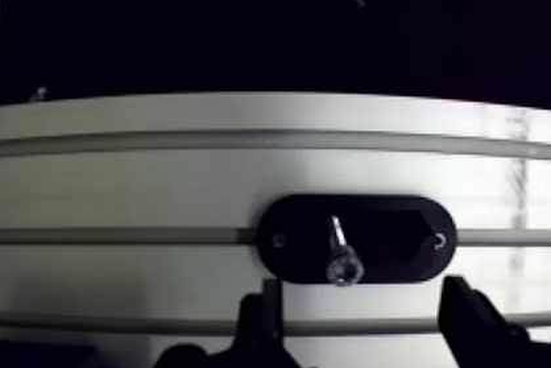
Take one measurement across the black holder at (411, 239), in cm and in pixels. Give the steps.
True size: about 10.6 cm
Edges: (253, 240), (458, 240)
Size in pixels = 458 - 253 = 205 px
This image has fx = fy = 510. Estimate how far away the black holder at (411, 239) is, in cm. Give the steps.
Distance from the camera = focal length * true size / size in pixels = 510 * 10.6 / 205 = 26.4 cm
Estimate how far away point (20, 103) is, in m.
0.247
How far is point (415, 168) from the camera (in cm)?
25.6
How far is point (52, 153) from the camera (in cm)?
25.3
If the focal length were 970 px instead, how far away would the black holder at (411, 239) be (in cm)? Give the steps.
Distance from the camera = focal length * true size / size in pixels = 970 * 10.6 / 205 = 50.2 cm
